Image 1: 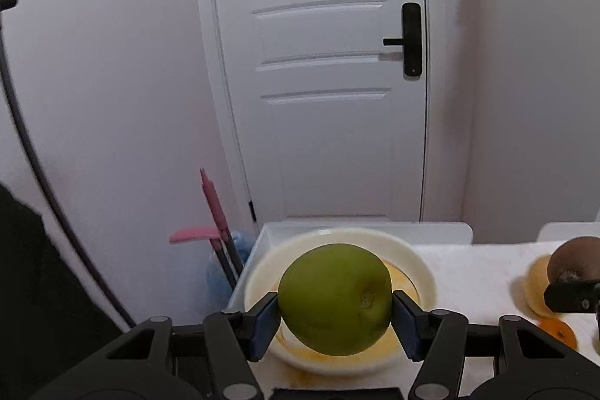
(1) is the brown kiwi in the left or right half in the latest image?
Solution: right
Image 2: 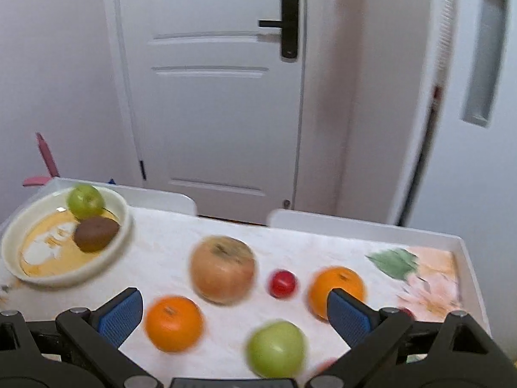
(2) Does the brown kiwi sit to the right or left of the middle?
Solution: left
